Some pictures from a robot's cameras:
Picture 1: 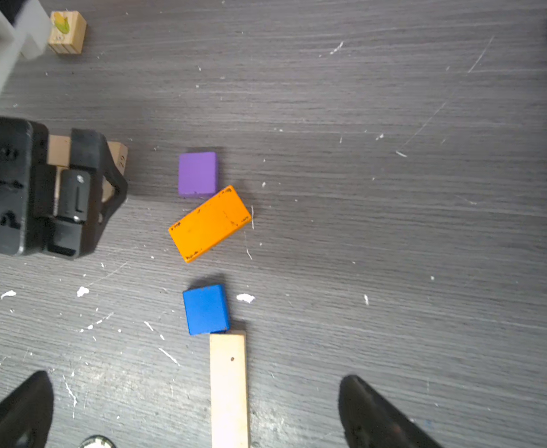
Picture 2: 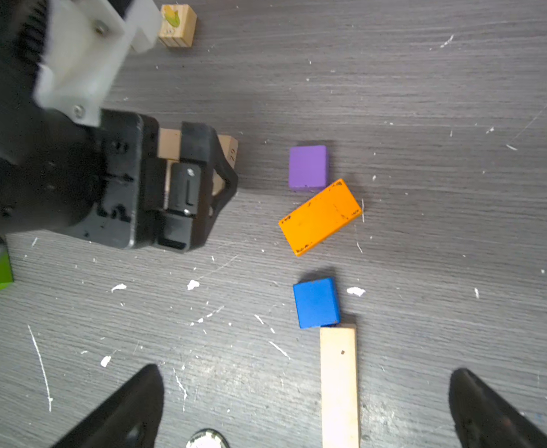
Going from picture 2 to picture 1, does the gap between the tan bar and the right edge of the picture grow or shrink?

grow

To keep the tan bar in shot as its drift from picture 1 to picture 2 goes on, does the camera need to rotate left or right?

right

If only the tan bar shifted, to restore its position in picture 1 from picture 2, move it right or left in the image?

left

